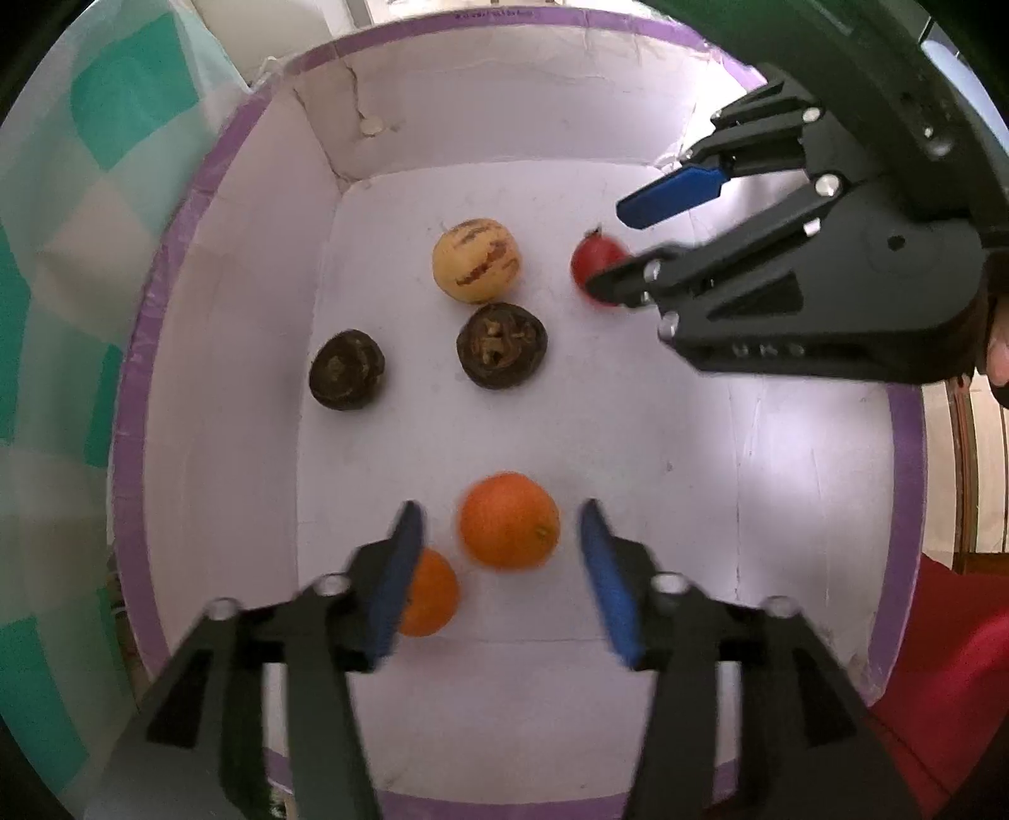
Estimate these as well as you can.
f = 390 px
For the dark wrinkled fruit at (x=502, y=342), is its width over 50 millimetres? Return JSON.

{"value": false}

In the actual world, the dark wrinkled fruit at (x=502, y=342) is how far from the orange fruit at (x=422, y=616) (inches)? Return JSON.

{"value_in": 4.4}

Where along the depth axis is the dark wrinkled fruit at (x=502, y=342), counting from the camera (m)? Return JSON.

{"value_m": 0.160}

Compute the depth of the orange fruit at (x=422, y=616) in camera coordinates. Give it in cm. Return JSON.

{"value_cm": 12.6}

